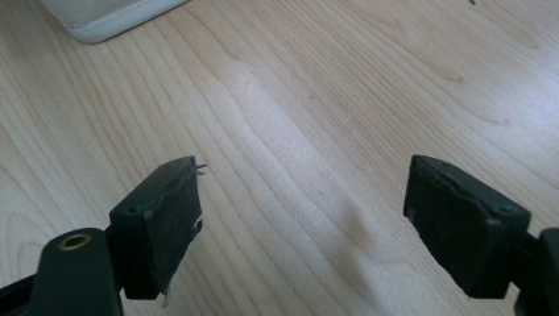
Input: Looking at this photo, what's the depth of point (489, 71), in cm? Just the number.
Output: 16.7
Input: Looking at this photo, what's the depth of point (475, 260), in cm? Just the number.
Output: 6.7
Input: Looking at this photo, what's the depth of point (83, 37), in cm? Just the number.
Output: 15.9
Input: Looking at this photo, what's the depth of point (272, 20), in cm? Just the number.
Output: 17.4
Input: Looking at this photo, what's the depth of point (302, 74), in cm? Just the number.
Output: 16.2
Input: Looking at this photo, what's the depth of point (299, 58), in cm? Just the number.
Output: 16.5
